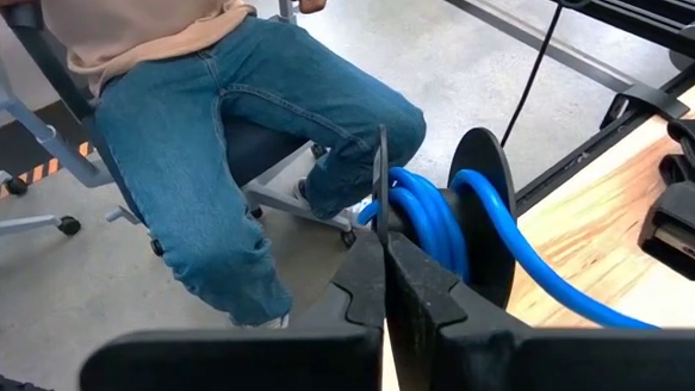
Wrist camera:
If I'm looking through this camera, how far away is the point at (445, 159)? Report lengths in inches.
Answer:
~54.4 in.
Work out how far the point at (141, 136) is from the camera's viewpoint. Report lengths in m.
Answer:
~0.635 m.
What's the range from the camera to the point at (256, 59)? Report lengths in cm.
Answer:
~73.3 cm.
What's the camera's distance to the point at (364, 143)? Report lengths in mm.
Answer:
~707 mm.
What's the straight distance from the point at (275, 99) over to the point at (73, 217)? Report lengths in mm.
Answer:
~1134 mm.
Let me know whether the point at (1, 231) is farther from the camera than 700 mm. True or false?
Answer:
True.
